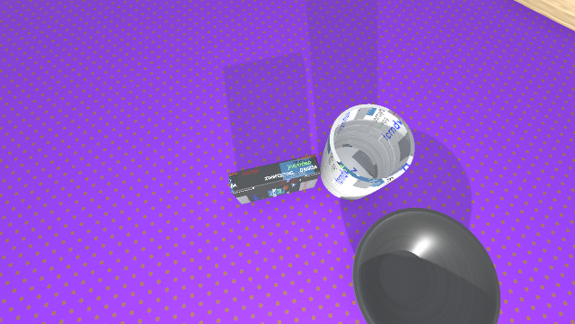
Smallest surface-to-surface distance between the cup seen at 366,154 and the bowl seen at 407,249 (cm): 3.1
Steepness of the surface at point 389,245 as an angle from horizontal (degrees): 37
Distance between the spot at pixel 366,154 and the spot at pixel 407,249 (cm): 14.3
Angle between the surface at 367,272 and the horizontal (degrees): 42
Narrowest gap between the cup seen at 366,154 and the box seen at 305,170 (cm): 1.1
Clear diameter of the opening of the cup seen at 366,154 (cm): 8.3
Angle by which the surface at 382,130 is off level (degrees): 89
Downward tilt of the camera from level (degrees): 72
